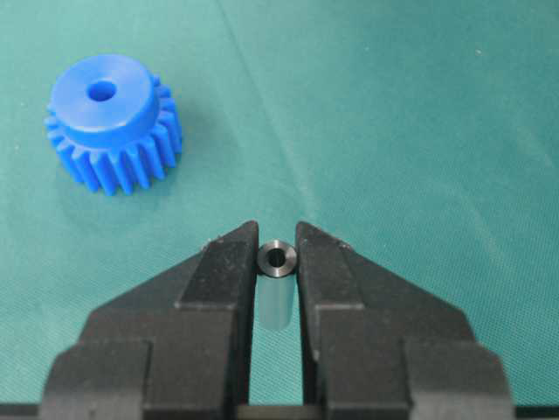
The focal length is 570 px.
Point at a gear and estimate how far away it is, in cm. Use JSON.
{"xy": [113, 126], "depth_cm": 26.2}
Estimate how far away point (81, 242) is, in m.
0.281
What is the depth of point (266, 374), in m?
0.249
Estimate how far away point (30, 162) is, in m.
0.306
